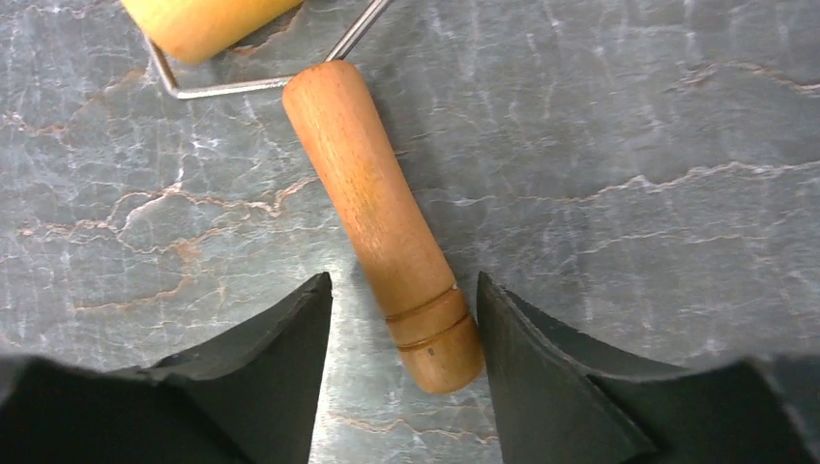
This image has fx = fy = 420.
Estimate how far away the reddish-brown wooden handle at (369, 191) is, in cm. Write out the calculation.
Physical size ≈ 11.9 cm
Endpoints: (311, 67), (461, 387)
Apparent size = √((461 - 311)² + (387 - 67)²) = 353 px
Depth = focal length × physical size / apparent size = 420 × 11.9 / 353 = 14.2 cm
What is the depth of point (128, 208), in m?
0.187
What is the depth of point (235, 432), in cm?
6.6
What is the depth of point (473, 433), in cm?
16.1
